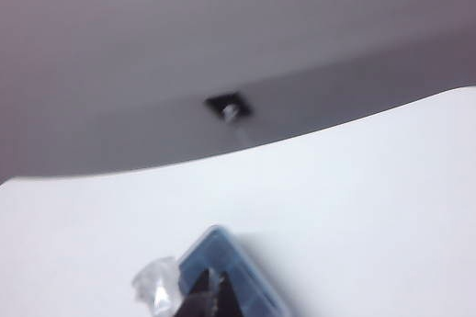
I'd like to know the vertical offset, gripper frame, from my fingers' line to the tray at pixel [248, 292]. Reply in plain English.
In the gripper's frame, the tray at pixel [248, 292] sits relative to its pointing line, up or down, at 0.216 metres down.
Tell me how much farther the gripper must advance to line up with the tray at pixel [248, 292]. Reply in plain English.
Counting only the direction the gripper points, the tray at pixel [248, 292] is ahead of the jaw tips by 0.151 metres.
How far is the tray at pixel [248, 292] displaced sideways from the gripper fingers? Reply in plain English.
The lateral offset of the tray at pixel [248, 292] from the gripper fingertips is 0.002 metres to the right.
